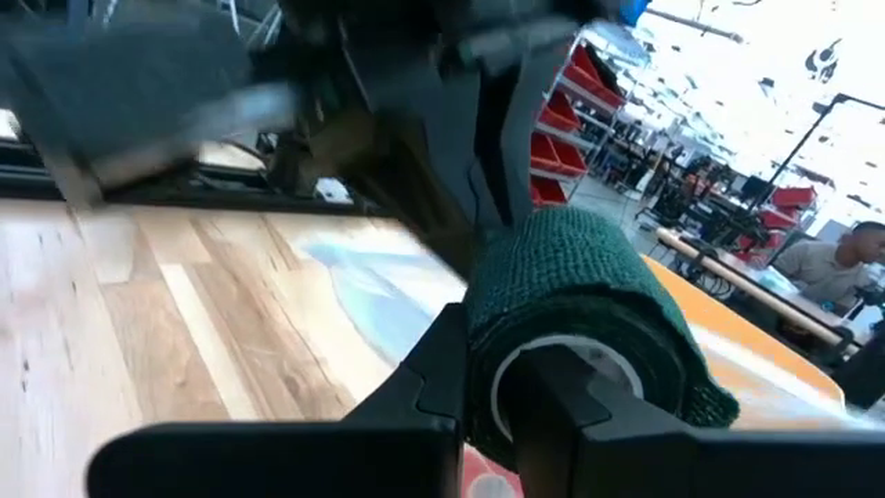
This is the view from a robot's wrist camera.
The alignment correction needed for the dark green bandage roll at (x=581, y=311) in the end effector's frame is 16 mm right and 15 mm up.
